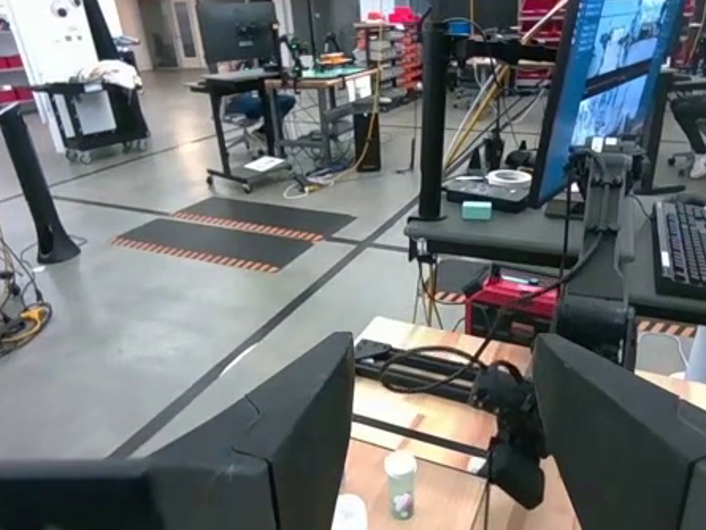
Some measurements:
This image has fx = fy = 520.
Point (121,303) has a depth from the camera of 2.88 m.
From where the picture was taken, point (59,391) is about 2.25 m away.
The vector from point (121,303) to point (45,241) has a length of 0.96 m.
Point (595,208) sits 0.54 m from the camera.
